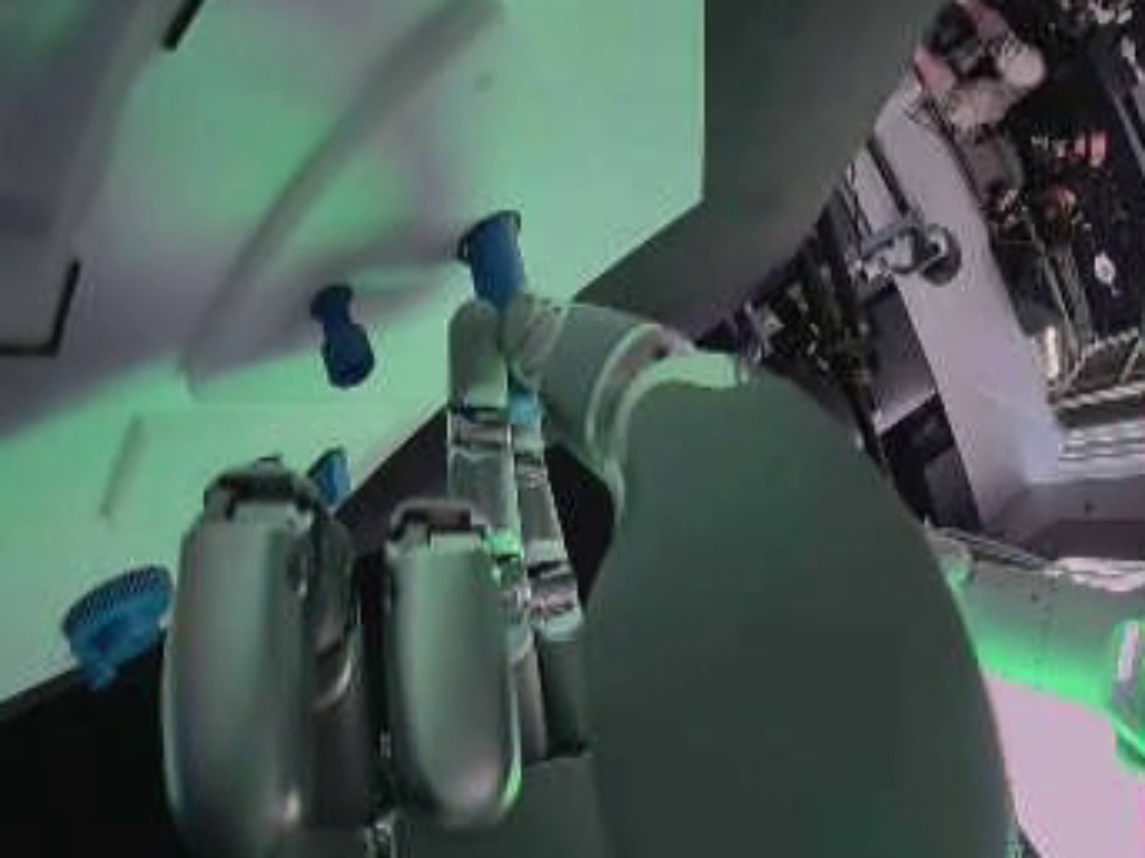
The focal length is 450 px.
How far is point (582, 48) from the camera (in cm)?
9.1
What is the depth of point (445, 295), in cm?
14.8
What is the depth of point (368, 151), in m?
0.08
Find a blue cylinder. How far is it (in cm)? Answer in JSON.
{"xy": [495, 258], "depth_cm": 12.2}
